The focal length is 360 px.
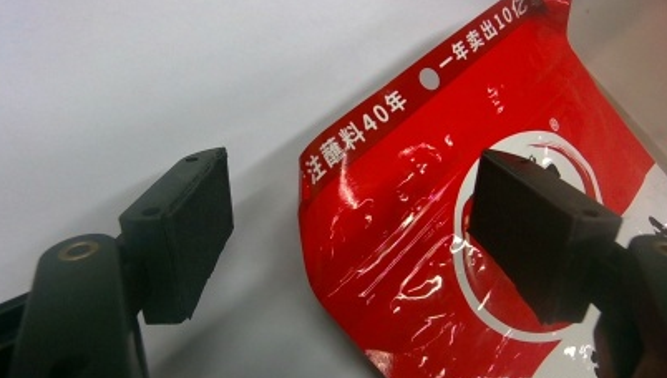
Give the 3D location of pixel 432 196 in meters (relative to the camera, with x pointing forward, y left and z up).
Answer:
(0.118, -0.032, -0.002)

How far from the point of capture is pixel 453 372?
10.6 centimetres

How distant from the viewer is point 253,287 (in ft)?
0.349

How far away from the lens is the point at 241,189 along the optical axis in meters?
0.117

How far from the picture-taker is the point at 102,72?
0.389 feet

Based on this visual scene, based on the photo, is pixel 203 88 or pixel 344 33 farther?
pixel 344 33

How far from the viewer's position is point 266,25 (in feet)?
0.479

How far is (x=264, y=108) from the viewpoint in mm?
131

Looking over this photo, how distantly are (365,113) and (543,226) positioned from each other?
0.197ft

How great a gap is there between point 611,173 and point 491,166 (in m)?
0.094

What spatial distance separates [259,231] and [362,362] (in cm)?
5.0

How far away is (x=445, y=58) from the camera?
0.427 feet

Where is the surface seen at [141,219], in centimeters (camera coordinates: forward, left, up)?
(6.7, 3.6, -0.6)

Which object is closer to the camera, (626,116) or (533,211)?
(533,211)

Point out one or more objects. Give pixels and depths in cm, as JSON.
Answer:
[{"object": "red packet", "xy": [443, 239], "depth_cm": 11.6}]

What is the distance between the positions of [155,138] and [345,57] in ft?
0.270

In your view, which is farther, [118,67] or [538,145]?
[538,145]

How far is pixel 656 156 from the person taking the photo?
17.8cm
